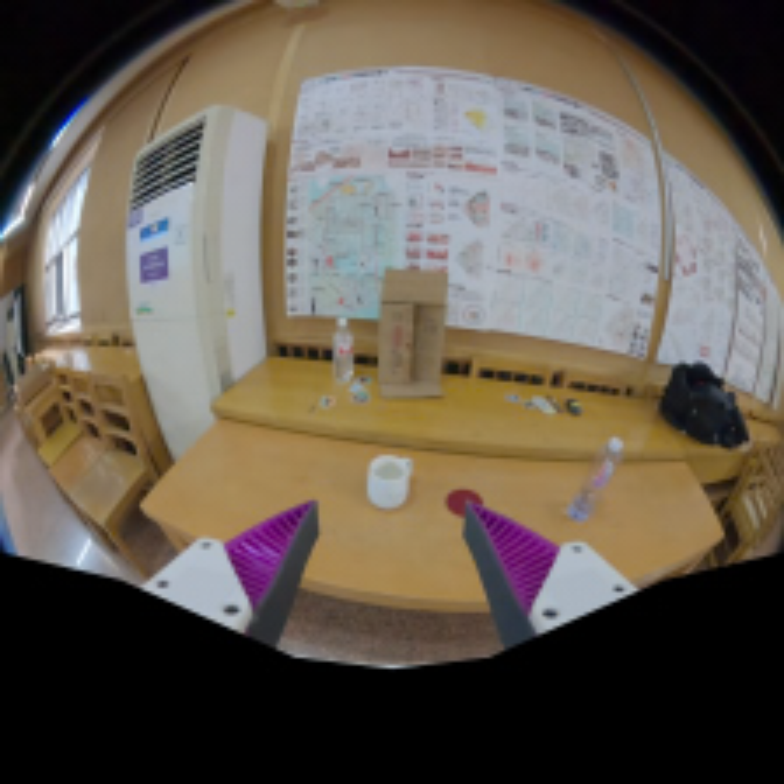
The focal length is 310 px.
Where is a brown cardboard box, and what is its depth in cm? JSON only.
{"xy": [411, 323], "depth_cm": 98.6}
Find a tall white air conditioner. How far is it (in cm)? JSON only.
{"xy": [194, 215], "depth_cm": 69.1}
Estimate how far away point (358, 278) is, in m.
1.144
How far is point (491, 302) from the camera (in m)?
1.102
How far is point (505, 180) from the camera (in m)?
0.881
